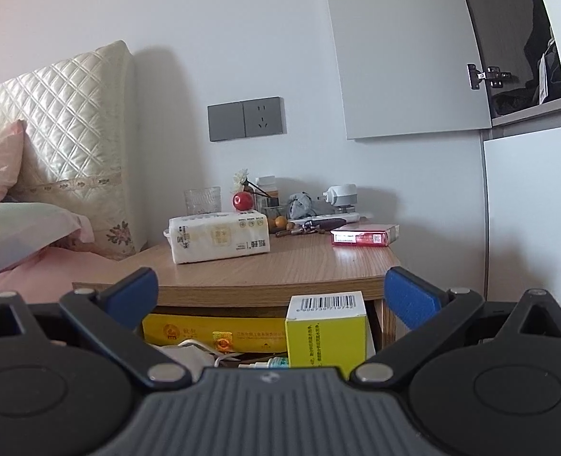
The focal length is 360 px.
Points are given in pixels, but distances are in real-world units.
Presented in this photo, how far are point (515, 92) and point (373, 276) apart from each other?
61.2cm

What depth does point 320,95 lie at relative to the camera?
0.770 meters

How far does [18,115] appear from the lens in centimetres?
72.8

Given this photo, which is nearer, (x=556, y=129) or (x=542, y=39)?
(x=556, y=129)

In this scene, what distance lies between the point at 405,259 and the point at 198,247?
52.8cm

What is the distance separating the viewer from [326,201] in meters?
0.761

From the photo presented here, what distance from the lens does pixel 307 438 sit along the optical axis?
4.7cm

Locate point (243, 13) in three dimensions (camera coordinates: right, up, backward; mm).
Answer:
(-90, 521, -754)

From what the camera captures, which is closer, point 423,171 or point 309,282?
point 309,282

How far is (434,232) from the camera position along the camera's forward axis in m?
0.789

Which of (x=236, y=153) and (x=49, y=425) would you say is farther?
(x=236, y=153)

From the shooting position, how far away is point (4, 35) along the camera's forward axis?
32.66 inches

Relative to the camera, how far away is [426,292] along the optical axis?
0.101 metres

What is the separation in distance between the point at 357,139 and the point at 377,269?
0.480 metres

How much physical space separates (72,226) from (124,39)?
0.548m

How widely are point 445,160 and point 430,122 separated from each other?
0.099 metres

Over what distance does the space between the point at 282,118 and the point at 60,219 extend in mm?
525

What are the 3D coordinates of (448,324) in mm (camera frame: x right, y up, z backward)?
(39, -24, -75)

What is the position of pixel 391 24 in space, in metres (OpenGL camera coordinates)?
(0.261, 0.462, -0.694)

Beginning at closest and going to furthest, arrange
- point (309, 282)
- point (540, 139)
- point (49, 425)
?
point (49, 425) < point (309, 282) < point (540, 139)

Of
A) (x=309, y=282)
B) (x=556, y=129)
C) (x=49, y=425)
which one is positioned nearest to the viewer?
(x=49, y=425)

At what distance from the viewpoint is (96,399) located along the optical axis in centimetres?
5.0

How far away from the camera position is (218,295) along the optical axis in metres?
0.374
